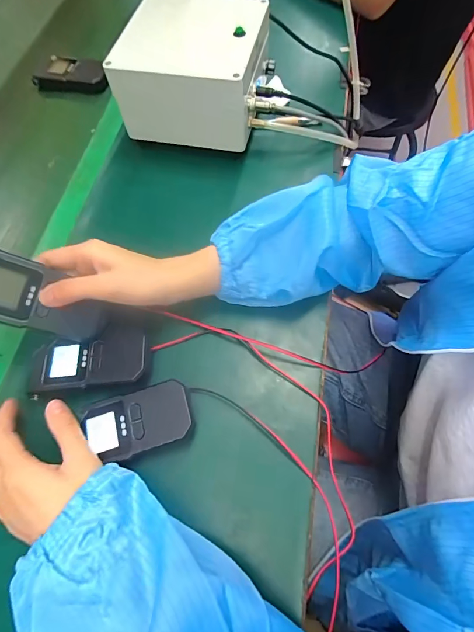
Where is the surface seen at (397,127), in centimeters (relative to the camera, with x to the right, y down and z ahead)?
(41.3, -48.7, 90.0)

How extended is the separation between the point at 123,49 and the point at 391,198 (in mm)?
471

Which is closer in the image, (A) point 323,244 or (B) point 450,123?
(A) point 323,244

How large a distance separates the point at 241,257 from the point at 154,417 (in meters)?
0.163

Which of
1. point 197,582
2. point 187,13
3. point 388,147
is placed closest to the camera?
point 197,582

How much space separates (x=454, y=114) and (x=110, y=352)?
1799 mm

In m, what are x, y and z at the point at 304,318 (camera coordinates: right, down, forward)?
(0.072, 0.002, 0.371)

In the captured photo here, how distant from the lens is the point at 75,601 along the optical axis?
0.229 m

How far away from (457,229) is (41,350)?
15.27 inches

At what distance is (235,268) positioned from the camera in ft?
1.088

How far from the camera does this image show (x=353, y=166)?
0.344 meters

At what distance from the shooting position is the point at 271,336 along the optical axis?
14.38 inches

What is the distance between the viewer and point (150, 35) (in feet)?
1.613

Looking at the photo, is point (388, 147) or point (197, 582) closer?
point (197, 582)

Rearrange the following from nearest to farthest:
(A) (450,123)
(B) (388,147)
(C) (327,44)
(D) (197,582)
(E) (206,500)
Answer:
1. (D) (197,582)
2. (E) (206,500)
3. (C) (327,44)
4. (B) (388,147)
5. (A) (450,123)

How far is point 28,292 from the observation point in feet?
0.982

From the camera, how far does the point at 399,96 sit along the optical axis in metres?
0.842

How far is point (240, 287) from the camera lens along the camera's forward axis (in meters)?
0.340

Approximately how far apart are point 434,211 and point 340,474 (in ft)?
1.226

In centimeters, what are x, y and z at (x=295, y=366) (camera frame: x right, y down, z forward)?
(5.8, 5.0, 34.6)

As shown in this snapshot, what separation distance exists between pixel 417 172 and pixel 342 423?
344mm

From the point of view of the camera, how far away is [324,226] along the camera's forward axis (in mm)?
308

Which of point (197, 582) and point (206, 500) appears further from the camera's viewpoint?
point (206, 500)
